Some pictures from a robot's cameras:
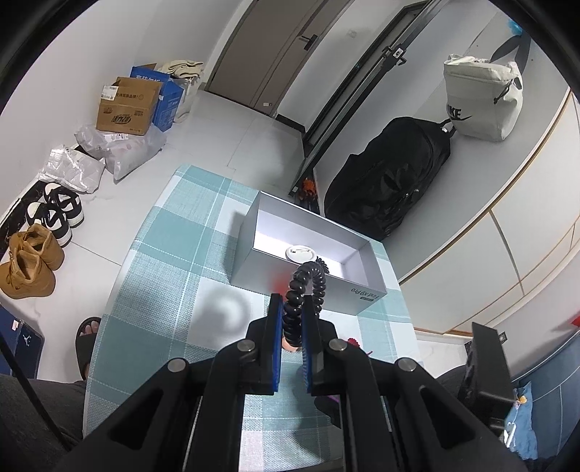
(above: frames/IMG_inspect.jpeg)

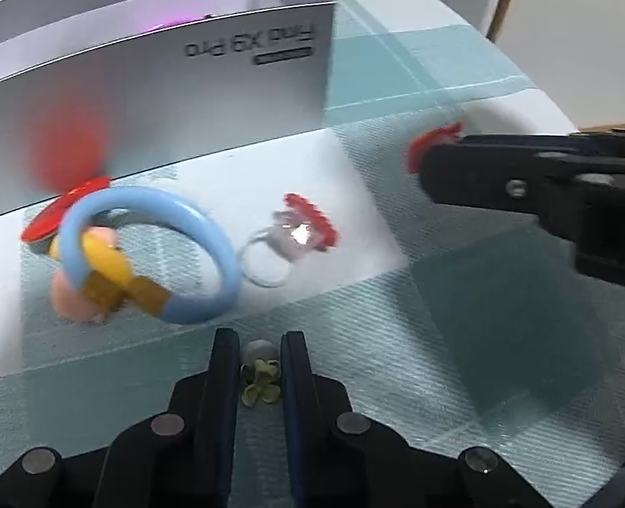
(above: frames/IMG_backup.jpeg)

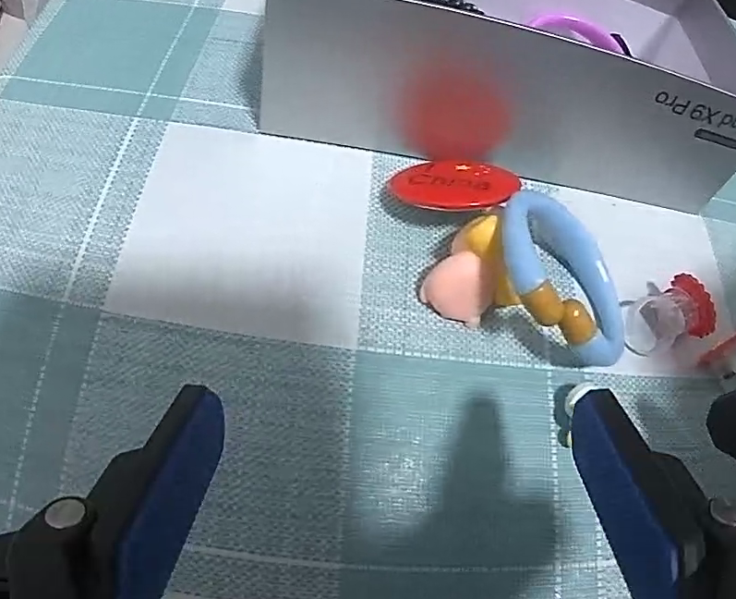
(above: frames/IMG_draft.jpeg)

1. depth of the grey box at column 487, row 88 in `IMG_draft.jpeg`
approx. 16 cm
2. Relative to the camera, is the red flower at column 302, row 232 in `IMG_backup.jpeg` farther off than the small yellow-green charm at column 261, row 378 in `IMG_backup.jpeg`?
yes
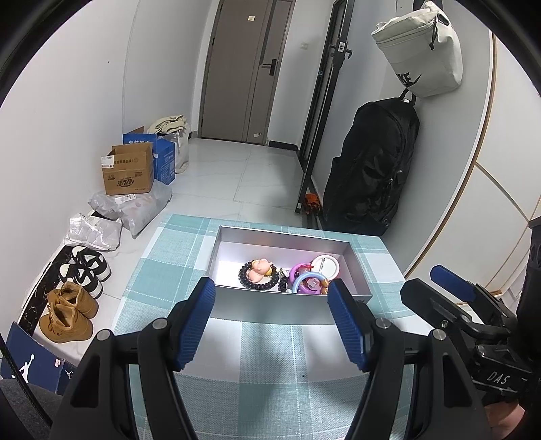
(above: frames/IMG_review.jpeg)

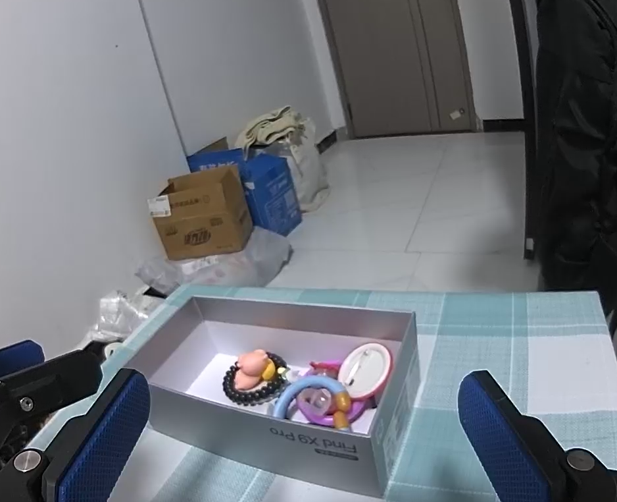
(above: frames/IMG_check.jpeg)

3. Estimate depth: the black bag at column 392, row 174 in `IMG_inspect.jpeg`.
approx. 51 cm
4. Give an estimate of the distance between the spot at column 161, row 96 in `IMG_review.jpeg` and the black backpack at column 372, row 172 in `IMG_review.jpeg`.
approx. 164 cm
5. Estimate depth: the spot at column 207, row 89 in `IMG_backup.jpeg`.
approx. 14 cm
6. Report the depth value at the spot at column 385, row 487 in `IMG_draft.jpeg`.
approx. 14 cm
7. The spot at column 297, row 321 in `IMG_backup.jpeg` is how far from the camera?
approx. 13 cm
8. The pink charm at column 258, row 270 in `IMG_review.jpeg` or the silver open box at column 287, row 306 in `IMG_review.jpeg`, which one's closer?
the silver open box
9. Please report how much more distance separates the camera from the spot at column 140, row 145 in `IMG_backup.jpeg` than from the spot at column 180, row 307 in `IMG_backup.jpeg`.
approx. 4 cm
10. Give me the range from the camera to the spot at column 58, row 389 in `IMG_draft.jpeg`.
approx. 14 cm
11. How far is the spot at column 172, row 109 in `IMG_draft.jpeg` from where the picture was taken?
approx. 19 cm
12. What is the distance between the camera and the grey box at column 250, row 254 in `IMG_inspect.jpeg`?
approx. 20 cm
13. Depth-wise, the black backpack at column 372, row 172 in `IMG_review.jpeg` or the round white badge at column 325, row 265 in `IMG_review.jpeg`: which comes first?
the round white badge
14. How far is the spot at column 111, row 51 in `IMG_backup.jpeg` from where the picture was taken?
approx. 11 cm
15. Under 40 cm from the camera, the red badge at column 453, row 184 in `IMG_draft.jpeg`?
yes
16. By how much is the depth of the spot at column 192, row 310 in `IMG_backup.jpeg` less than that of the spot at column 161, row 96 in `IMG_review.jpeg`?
112 cm
